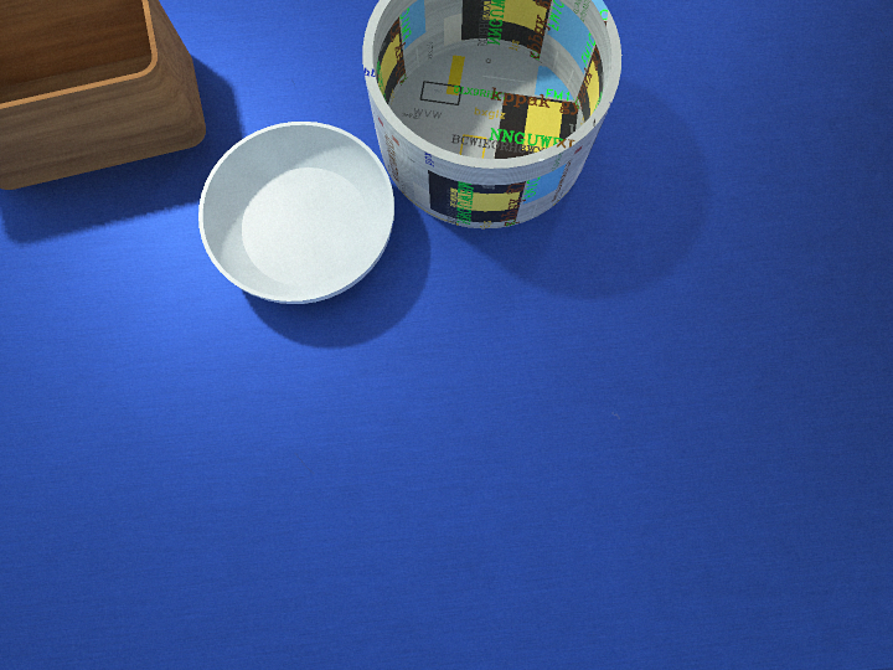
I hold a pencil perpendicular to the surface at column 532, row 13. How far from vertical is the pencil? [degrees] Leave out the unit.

90

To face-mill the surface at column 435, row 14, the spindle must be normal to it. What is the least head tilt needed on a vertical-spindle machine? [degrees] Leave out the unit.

90

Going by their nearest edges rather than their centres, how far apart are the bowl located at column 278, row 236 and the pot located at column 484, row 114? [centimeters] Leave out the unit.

0.5

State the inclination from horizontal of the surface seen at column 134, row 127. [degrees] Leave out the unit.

90

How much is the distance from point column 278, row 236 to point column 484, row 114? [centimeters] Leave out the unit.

14.1

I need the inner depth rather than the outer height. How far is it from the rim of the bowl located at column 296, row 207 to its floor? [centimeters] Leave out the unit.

2.2

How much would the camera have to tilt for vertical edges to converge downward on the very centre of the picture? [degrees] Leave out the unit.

14

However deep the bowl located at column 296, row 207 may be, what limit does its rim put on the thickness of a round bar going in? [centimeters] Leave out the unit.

9.8

